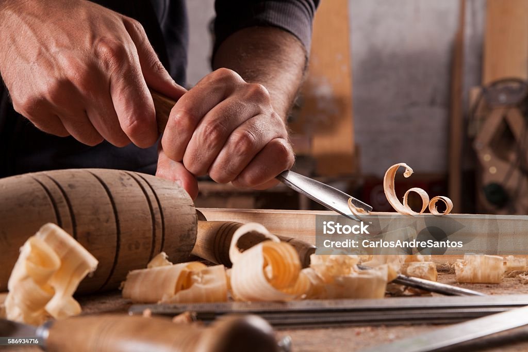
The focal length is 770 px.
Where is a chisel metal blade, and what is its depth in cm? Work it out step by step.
Position in the image: (323, 194)
Opposite edges: (279, 175), (370, 211)
Apparent span = √((370 - 279)² + (211 - 175)²) = 98 px
Physical span ≈ 7.8 cm
Depth = focal length · physical span / apparent span = 770 · 7.8 / 98 = 61.3 cm
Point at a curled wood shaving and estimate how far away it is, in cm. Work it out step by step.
Position in the image: (177, 284)
Opposite edges: (123, 286), (226, 282)
Apparent span = √((226 - 123)² + (286 - 282)²) = 103 px
Physical span ≈ 6.8 cm
Depth = focal length · physical span / apparent span = 770 · 6.8 / 103 = 50.8 cm
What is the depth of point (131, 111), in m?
0.64
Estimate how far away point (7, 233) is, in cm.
50.6
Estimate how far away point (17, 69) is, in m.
0.68
